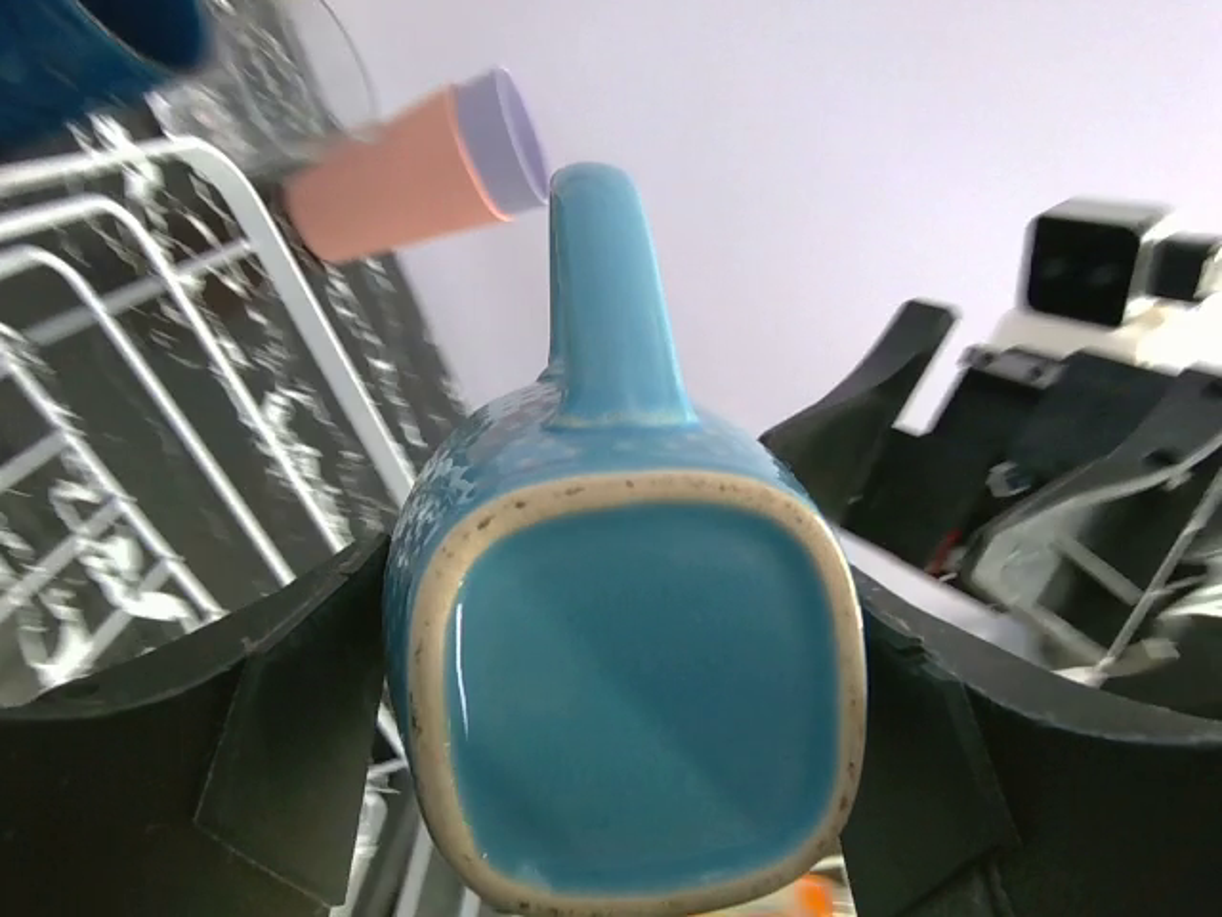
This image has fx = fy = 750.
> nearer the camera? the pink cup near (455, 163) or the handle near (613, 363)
The handle
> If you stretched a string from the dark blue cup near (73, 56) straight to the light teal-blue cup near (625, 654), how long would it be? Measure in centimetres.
~29.7 cm
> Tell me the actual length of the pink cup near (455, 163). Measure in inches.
~6.7 in
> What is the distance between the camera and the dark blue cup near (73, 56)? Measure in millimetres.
~249 mm
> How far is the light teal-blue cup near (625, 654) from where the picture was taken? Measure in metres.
~0.079 m
